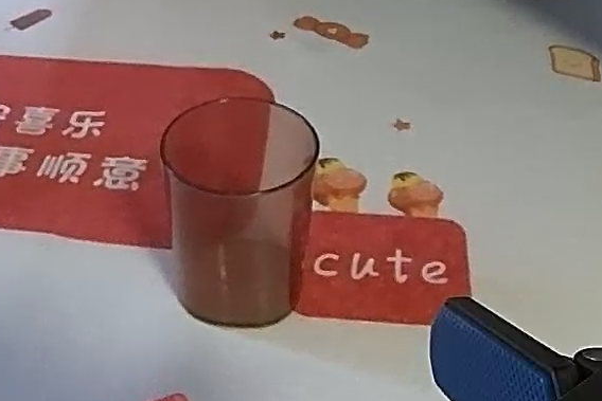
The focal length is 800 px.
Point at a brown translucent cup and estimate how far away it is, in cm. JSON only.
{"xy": [237, 160], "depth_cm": 36.4}
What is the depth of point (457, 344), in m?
0.118
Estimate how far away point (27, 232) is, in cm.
43.2
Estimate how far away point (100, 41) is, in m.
0.597
